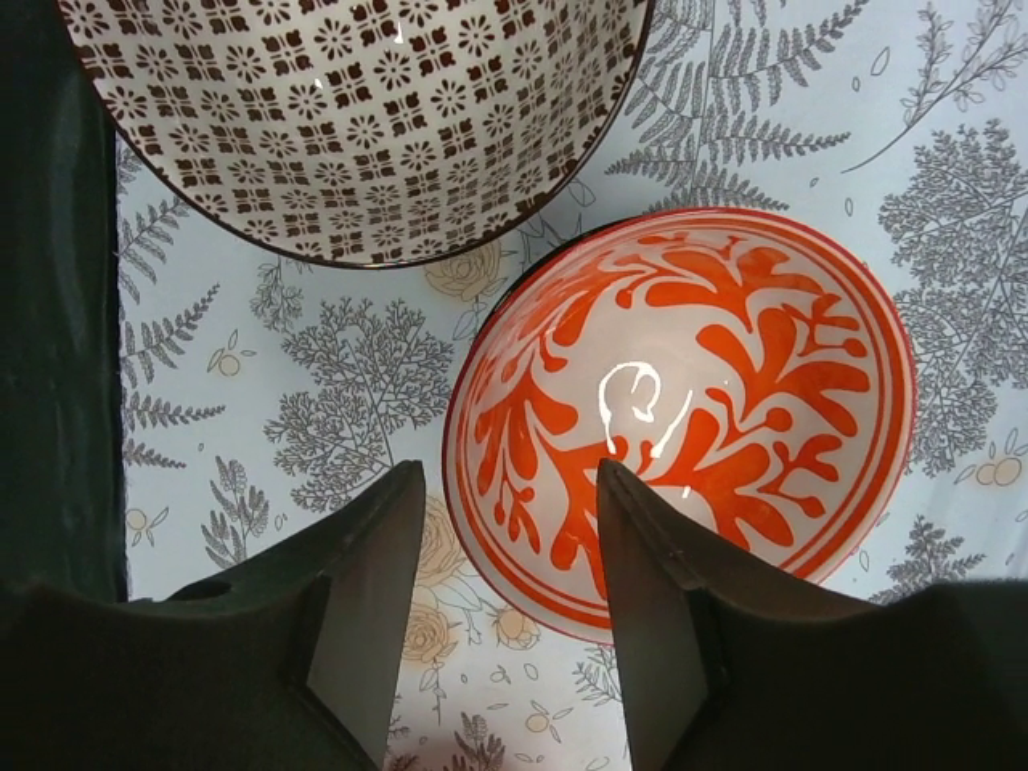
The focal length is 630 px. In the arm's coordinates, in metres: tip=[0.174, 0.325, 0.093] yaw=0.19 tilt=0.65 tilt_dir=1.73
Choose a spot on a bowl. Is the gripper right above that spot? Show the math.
Bowl: at (715, 349)
Where the gripper would land: (507, 442)
Offset right in the picture ≈ 0.061 m
Offset up in the picture ≈ 0.023 m
Picture right, in the arm's axes = (cos(yaw), sin(yaw)) = (cos(0.19), sin(0.19)) = (0.982, 0.189)
Picture up, in the arm's axes = (-sin(yaw), cos(yaw)) = (-0.189, 0.982)
Move = offset right × picture right + offset up × picture up = 0.061 × (0.982, 0.189) + 0.023 × (-0.189, 0.982) = (0.056, 0.034) m
Target = tip + move = (0.174, 0.325) + (0.056, 0.034) = (0.230, 0.359) m
Length of the move = √(0.056² + 0.034²) = 0.066 m
Lined up (within 0.02 m)? 0.066 ≥ 0.02, so no
